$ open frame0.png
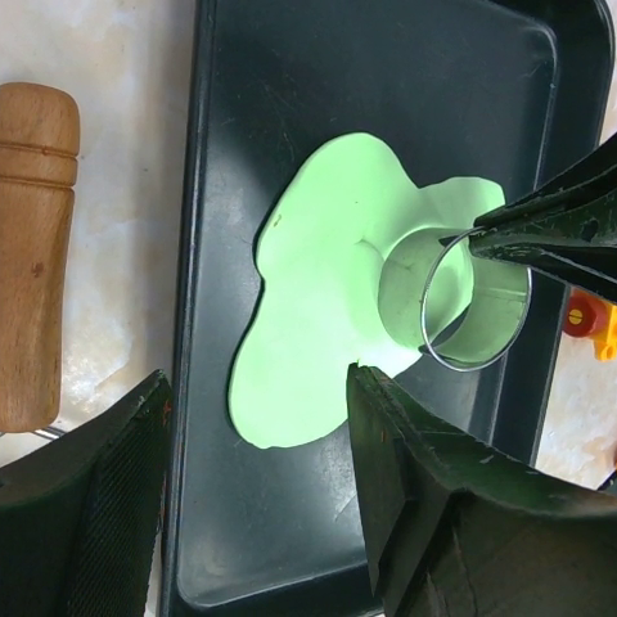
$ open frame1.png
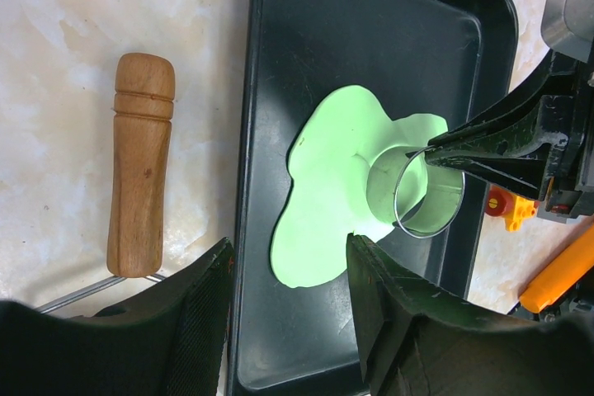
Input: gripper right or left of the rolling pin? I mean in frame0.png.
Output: Right.
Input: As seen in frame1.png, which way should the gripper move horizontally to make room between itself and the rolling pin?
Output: Right.
